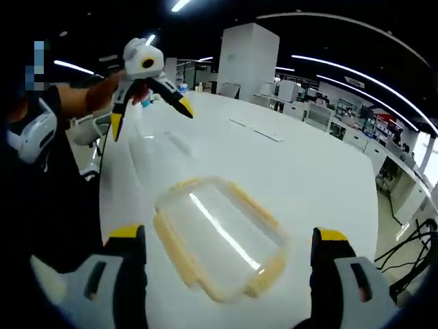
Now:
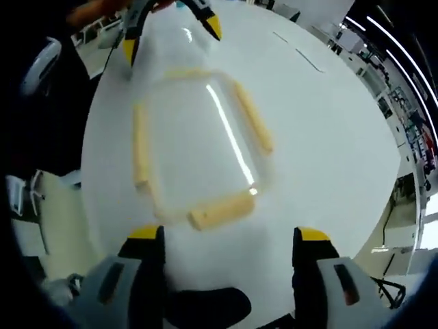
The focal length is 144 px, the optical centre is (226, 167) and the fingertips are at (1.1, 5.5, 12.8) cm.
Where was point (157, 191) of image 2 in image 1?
[210, 282]
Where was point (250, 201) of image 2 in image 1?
[281, 259]
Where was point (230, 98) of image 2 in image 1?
[231, 198]
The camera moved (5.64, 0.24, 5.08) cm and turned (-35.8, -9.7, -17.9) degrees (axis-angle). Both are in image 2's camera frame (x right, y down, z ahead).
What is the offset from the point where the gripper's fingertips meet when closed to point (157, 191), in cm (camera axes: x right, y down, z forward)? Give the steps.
Match in image 1: (210, 282)
Lens distortion: too large to triangulate
Depth by eye ≈ 14.3 cm
Right of the camera ≈ -7.5 cm
Down from the camera ≈ 2.7 cm
Offset = (right, down, depth) − fingertips = (-7.5, 2.7, 14.3) − (1.1, 5.5, 12.8) = (-8.6, -2.8, 1.5) cm
Would closing now pinch that exact spot? no
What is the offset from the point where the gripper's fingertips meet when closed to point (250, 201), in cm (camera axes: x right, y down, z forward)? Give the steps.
Match in image 1: (281, 259)
Lens distortion: large, but it mostly cancels out here
Without the rotation = (281, 259) rotated by (35.8, 9.7, 17.9) degrees = (283, 176)
Disparity in x = 283 − 250 = 33 px
Pixels from centre = 283 − 226 = 57 px
Depth = (focal length × move right − pixels from centre × move ahead) ÷ disparity = (144 × 5.64 − 57 × 5.08) ÷ 33 = (812.16 − 289.56) ÷ 33 = 522.6 ÷ 33 = 15.8 cm
Right of the camera = (x − centre x) × depth ÷ focal length = (250 − 226) × 15.8 ÷ 144 = 2.6 cm
Down from the camera = (y − centre y) × depth ÷ focal length = (201 − 167) × 15.8 ÷ 144 = 3.7 cm
Offset = (right, down, depth) − fingertips = (2.6, 3.7, 15.8) − (1.1, 5.5, 12.8) = (1.5, -1.8, 3.0) cm
Would closing now pinch that exact spot? no
